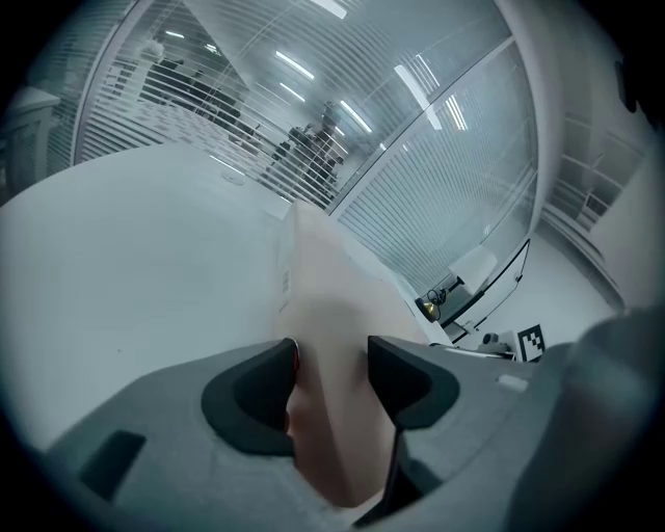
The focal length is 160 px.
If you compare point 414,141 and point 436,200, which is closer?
point 414,141

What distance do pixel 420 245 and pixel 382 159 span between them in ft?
1.690

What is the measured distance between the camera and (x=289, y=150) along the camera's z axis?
0.395 metres

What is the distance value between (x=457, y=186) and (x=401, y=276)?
1.875ft

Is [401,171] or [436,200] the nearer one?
[401,171]

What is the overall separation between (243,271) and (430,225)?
83.8 centimetres

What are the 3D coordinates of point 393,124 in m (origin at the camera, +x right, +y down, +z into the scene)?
(0.198, -0.452, 0.397)

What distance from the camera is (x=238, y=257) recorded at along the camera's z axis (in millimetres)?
170

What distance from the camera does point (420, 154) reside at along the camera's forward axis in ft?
1.576

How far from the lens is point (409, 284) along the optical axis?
93.3cm

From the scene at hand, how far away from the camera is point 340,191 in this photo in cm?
51.8

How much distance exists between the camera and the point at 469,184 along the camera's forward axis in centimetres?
59.6

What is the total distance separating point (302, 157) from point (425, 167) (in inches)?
18.66

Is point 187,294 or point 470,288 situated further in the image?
point 470,288

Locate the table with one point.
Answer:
[125,239]

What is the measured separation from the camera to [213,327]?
98mm

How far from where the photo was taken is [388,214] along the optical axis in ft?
2.060

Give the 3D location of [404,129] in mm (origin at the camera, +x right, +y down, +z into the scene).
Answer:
(240, -442, 404)

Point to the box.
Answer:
(312, 281)
